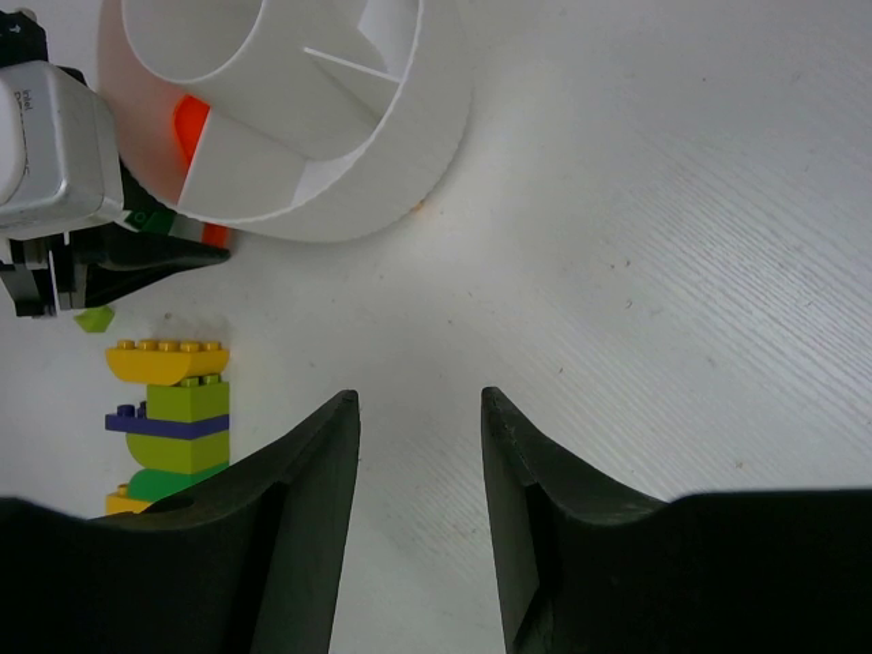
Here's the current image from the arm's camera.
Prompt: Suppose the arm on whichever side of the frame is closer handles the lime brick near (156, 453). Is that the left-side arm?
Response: yes

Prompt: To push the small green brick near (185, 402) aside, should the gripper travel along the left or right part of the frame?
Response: left

